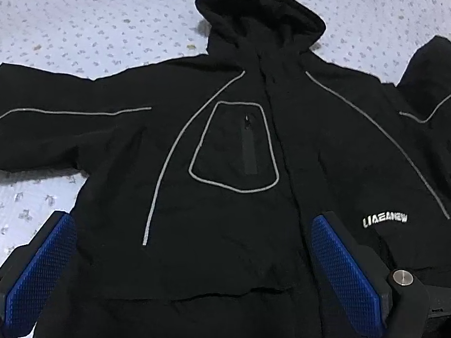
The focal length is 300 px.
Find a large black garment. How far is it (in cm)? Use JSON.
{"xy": [195, 308], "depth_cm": 21.0}
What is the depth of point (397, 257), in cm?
22.5
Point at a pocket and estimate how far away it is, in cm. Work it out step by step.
Position in the image: (233, 156)
Endpoints: (197, 145), (273, 149)
Size in the image = √((273 - 197)² + (149 - 145)²) = 76 px
Real size ≈ 9.4 cm
Depth = focal length × real size / size in the image = 300 × 9.4 / 76 = 37.1 cm
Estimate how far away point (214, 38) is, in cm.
56.5
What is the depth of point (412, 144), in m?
0.36
